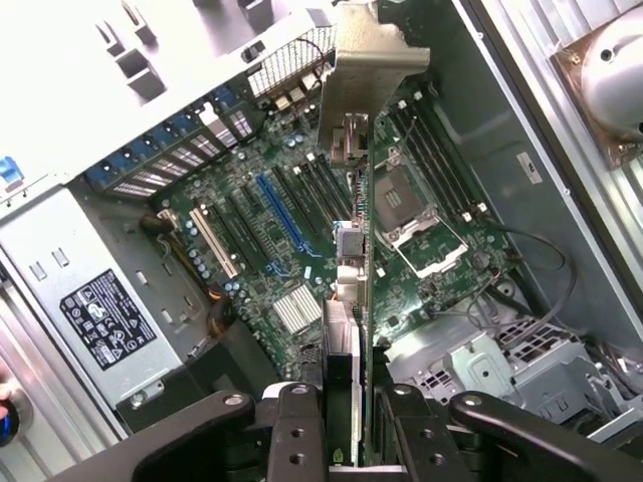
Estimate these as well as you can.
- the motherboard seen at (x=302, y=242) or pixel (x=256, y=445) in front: pixel (x=256, y=445)
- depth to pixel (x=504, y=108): 12.5 inches
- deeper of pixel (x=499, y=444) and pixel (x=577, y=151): pixel (x=577, y=151)
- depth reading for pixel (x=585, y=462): 3.0 inches
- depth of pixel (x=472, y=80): 13.5 inches
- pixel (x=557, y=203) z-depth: 12.8 inches
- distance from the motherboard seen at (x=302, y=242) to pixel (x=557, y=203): 9.7 inches
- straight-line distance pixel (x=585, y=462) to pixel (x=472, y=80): 13.2 inches
